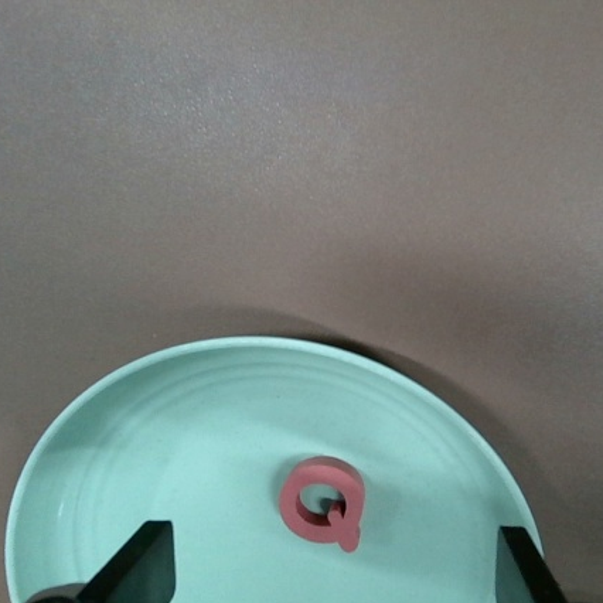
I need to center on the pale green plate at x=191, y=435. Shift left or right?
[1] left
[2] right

[1]

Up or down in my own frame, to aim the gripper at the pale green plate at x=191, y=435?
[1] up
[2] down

[1]

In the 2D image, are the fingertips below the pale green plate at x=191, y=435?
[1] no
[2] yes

[2]

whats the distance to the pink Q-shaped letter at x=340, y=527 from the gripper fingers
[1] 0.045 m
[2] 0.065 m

[1]

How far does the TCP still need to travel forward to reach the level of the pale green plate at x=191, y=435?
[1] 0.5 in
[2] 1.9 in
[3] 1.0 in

[2]

